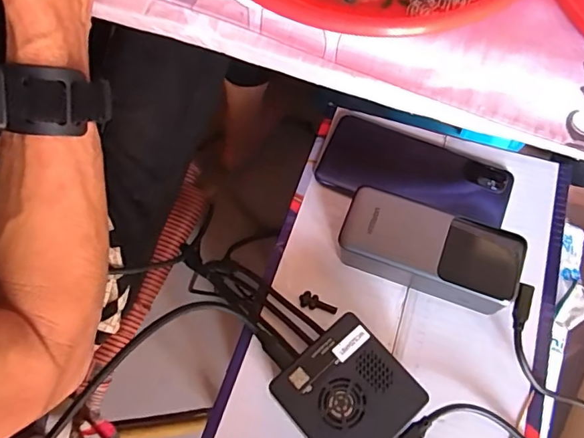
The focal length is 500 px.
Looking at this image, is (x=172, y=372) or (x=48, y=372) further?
(x=172, y=372)

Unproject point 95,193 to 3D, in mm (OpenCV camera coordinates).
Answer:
(-114, -15, 305)

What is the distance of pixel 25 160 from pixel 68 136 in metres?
0.025

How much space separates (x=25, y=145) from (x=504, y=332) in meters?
0.342

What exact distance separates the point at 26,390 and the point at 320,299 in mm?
197

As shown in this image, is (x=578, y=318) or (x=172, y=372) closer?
(x=578, y=318)

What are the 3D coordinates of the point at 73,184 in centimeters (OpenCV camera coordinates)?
(-12.1, -2.0, 29.2)

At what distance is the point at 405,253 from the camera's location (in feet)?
1.149

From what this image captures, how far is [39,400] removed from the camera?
0.953 ft

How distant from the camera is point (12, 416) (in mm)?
273

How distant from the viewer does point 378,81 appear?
29.6cm

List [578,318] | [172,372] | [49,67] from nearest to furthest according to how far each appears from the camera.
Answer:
[49,67] → [578,318] → [172,372]

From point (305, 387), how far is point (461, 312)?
143mm

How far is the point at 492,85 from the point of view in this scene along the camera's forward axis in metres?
0.279

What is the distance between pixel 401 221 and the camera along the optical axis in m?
0.359

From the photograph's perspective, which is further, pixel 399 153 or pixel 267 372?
pixel 399 153

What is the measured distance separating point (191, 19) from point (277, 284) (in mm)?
199

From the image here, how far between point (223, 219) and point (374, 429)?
0.358 meters

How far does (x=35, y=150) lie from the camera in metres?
0.281

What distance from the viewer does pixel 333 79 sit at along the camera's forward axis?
0.309 meters

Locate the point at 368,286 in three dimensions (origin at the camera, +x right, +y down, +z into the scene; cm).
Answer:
(6.3, 5.4, 39.3)

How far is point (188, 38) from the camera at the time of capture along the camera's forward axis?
0.340 meters

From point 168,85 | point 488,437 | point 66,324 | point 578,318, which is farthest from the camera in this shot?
point 578,318
